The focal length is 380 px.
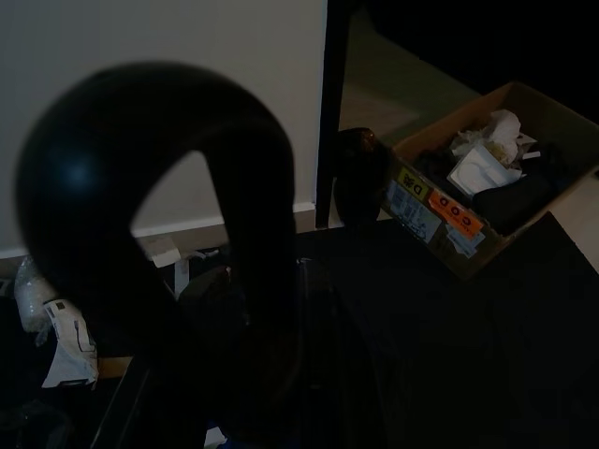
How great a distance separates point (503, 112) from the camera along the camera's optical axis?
2.856ft

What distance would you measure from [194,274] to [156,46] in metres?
0.459

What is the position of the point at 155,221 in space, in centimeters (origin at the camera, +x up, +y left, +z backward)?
(-0.7, 28.4, -75.4)

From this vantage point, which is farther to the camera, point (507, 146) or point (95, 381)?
point (507, 146)

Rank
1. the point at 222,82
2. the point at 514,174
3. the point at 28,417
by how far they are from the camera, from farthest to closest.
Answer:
the point at 514,174
the point at 28,417
the point at 222,82

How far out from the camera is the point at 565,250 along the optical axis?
0.834m

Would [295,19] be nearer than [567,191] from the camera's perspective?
Yes

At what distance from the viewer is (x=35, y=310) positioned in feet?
2.309

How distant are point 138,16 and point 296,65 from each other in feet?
0.712

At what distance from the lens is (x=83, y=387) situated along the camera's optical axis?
667 millimetres

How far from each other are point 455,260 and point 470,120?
36.6 centimetres

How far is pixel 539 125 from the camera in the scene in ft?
2.965

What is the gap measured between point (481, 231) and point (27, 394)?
0.844 meters

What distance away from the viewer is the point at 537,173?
2.533 ft

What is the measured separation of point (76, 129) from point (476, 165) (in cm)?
80.9

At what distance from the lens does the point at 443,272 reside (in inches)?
31.38

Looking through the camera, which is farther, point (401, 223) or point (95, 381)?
point (401, 223)

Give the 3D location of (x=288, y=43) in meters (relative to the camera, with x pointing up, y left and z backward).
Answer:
(0.244, 0.014, -0.529)

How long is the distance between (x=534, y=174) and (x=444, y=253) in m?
0.244

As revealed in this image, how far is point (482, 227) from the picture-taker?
666mm

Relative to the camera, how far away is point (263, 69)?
554 millimetres

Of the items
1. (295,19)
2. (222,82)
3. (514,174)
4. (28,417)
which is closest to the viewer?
(222,82)

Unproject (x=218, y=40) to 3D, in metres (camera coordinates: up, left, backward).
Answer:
(0.237, 0.107, -0.505)
